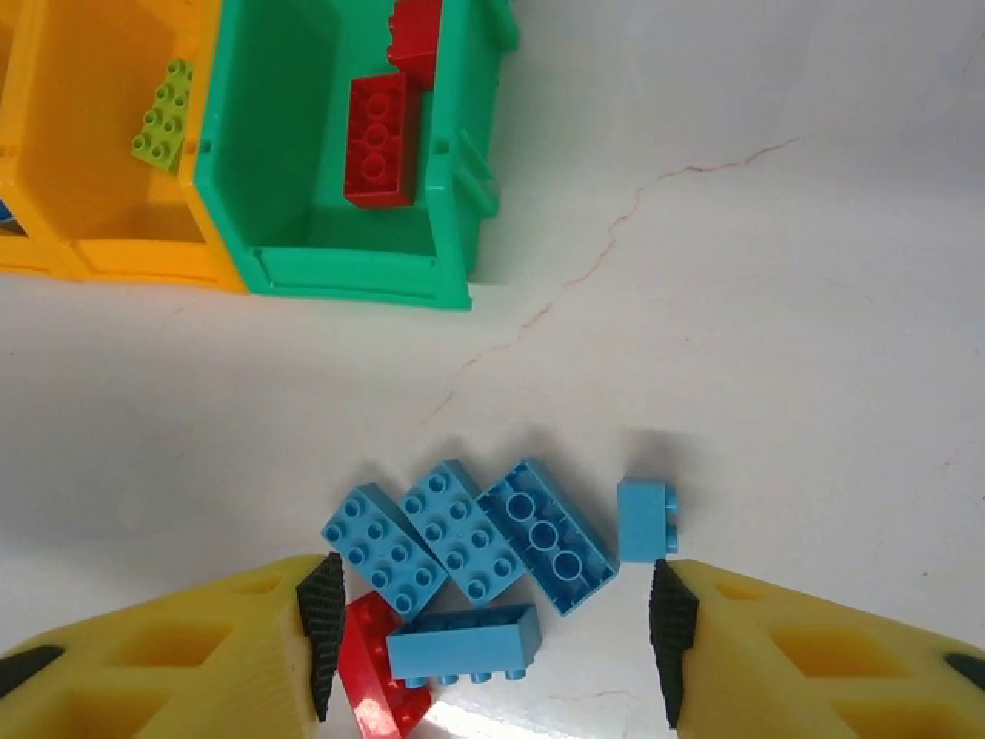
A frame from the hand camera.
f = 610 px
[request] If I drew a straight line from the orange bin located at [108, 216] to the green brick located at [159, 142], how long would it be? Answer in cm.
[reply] 5.3
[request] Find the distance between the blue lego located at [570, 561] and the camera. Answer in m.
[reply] 0.267
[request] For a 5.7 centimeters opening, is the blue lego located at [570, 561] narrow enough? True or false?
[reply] true
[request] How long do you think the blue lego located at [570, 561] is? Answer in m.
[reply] 0.063
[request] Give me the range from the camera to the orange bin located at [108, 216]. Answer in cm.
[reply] 35.1
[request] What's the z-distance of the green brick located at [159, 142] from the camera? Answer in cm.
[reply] 34.8
